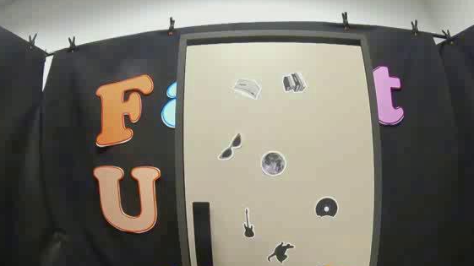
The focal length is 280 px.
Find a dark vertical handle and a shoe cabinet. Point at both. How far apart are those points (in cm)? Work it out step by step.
Dark vertical handle: pixel (203, 235), depth ≈ 45.7 cm
Shoe cabinet: pixel (279, 197), depth ≈ 46.4 cm
Difference in the image plane ≈ 15.2 cm
Depth difference = 46.4 − 45.7 = 0.7 cm
Total distance = √(difference in the image plane² + depth difference²) = √(15.2² + 0.7²) = 15.2 cm
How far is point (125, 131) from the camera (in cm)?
98.5
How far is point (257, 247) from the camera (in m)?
0.466
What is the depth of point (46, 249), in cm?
81.9
